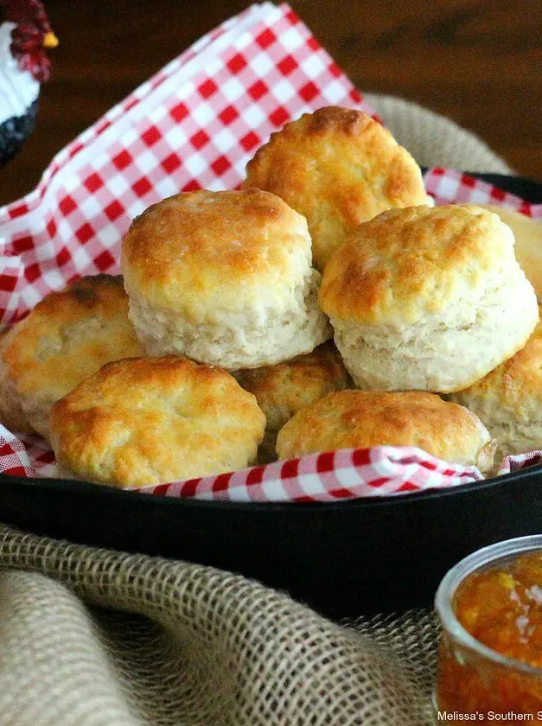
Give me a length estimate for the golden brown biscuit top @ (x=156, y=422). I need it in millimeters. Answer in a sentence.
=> In the real world, the longest dimension of the golden brown biscuit top @ (x=156, y=422) is about 68 mm.
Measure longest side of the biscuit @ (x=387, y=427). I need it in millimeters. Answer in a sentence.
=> In the real world, the longest dimension of the biscuit @ (x=387, y=427) is about 61 mm.
